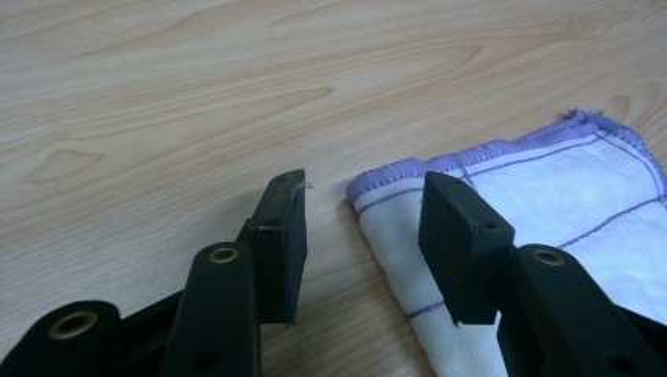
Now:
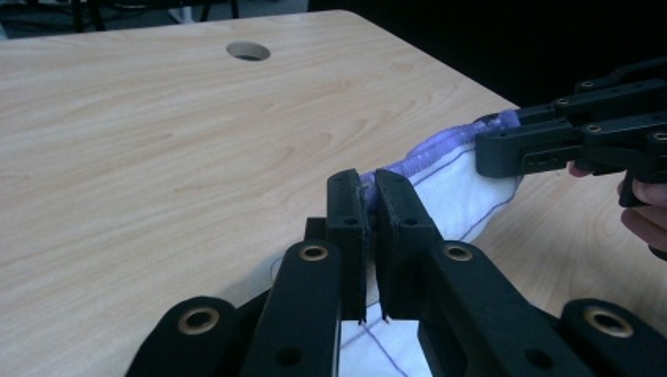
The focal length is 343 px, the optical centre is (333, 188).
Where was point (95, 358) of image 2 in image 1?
out of view
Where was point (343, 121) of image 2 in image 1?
[593, 97]
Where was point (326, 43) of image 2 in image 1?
out of view
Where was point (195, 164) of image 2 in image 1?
[378, 159]
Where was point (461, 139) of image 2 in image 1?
moved
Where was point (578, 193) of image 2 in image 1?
out of view
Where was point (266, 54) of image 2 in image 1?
out of view
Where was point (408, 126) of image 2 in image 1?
out of view
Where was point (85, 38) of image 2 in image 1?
out of view
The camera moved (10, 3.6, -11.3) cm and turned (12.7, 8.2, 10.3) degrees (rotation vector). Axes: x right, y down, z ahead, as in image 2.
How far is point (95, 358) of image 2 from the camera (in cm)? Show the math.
Match in image 1: out of view, so can't triangulate
Depth: about 15.3 cm
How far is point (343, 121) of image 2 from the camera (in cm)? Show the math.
Match in image 1: (593, 97)
Lens distortion: small
Corrected for the turn = (593, 97) rotated by (-12.7, -8.2, -10.3) degrees = (503, 144)
Disparity in x = 503 - 343 = 160 px
Pixels from centre = 503 - 333 = 170 px
Depth = (focal length * move right - pixels from centre * move ahead) / disparity = (343 * 10 - 170 * (-11.3)) / 160 = (3430 - (-1921)) / 160 = 5351 / 160 = 33.4 cm
